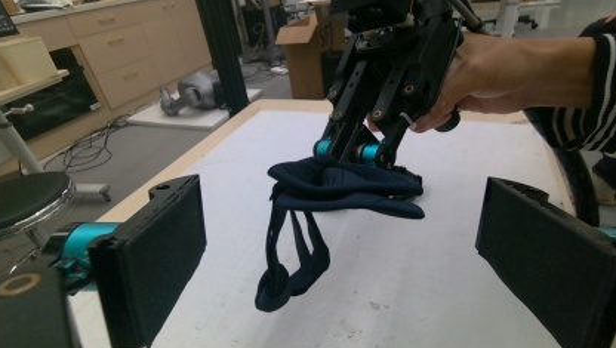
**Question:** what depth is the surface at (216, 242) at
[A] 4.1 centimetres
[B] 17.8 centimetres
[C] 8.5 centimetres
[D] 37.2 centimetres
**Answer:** D

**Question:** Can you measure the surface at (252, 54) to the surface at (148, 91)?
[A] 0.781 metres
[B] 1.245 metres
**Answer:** B

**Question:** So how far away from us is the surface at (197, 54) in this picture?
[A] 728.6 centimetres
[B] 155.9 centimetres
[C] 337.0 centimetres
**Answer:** C

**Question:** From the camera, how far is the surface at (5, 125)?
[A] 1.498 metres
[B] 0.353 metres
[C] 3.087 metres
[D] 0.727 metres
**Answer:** A

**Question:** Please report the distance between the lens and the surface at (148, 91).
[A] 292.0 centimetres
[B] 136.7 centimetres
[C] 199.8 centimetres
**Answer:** A

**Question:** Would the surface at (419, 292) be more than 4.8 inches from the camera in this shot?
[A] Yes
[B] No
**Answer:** A

